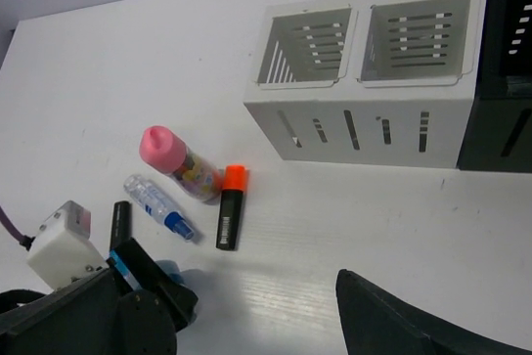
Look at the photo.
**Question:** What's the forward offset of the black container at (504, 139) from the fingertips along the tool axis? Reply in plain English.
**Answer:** Projected onto the approach axis, the distance from the fingertips to the black container comes to 0.179 m.

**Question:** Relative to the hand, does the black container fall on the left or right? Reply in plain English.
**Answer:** For alignment with the black container, the direction of travel is right.

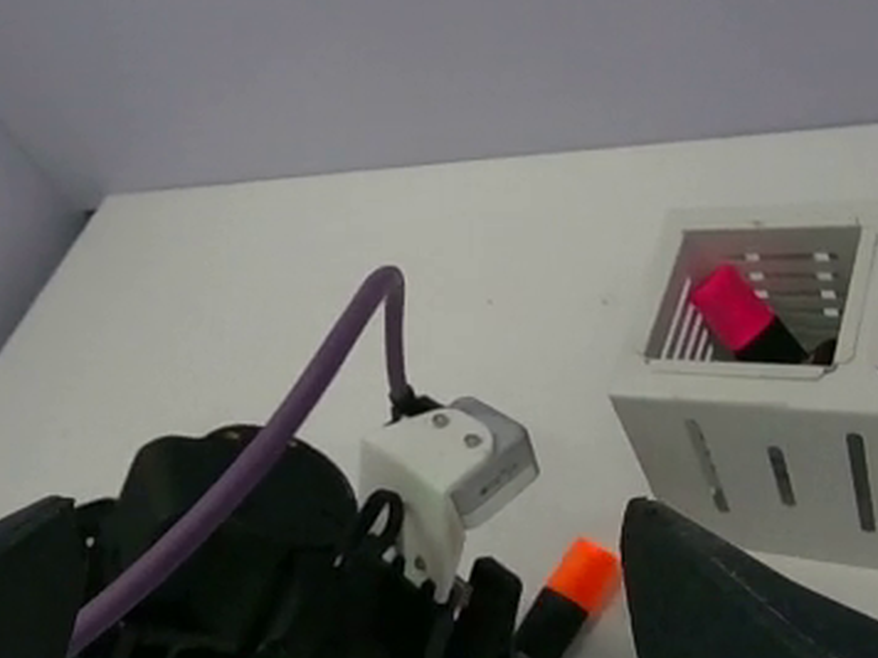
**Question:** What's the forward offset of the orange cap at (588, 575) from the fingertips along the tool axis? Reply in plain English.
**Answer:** Projected onto the approach axis, the distance from the fingertips to the orange cap at (588, 575) comes to 0.163 m.

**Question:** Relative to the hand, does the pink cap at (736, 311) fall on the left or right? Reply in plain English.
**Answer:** For alignment with the pink cap at (736, 311), the direction of travel is right.

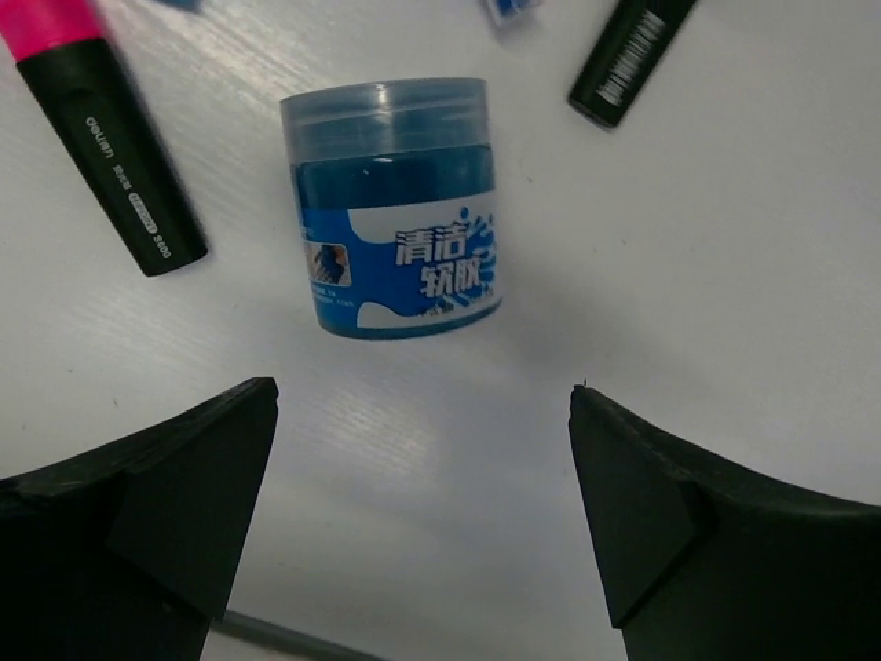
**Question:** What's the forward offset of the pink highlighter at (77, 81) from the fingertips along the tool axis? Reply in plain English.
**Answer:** Projected onto the approach axis, the distance from the fingertips to the pink highlighter comes to 0.080 m.

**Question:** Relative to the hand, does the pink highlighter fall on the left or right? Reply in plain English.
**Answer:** For alignment with the pink highlighter, the direction of travel is left.

